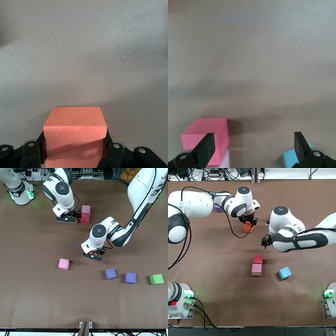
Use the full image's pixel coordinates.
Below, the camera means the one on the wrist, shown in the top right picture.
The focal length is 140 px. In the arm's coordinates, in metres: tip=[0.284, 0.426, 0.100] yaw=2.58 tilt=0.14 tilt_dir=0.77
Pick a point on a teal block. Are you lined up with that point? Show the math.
Teal block: pixel (291, 159)
Where the gripper would land: (259, 102)
Offset right in the image ≈ 0.064 m
Offset up in the image ≈ -0.120 m
Image right, in the arm's axes = (cos(yaw), sin(yaw)) = (cos(2.58), sin(2.58)) = (-0.846, 0.533)
Image up, in the arm's axes = (-sin(yaw), cos(yaw)) = (-0.533, -0.846)
Move = offset right × image right + offset up × image up = 0.064 × (-0.846, 0.533) + (-0.120) × (-0.533, -0.846) = (0.010, 0.136) m
New position = tip + move = (0.284, 0.426) + (0.010, 0.136) = (0.294, 0.562) m
Length of the move = √(0.010² + 0.136²) = 0.136 m
Lined up (within 0.02 m)? 0.136 ≥ 0.02, so no
